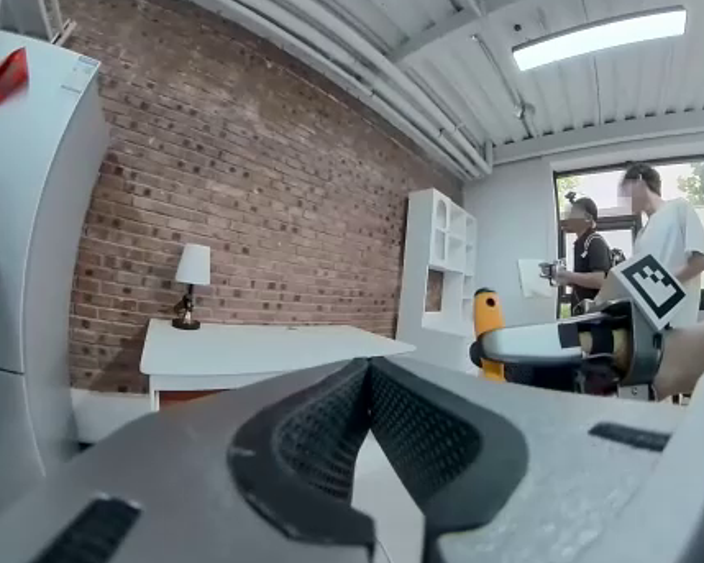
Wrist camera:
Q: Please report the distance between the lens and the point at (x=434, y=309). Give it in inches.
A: 101.6 in
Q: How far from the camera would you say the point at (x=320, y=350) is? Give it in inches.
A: 46.0 in
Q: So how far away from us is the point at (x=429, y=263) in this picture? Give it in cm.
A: 198.3 cm
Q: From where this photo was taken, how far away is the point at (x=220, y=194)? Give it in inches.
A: 47.3 in
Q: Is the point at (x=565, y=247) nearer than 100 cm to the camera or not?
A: Nope
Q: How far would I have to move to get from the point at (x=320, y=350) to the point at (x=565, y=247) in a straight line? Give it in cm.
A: 304.8 cm
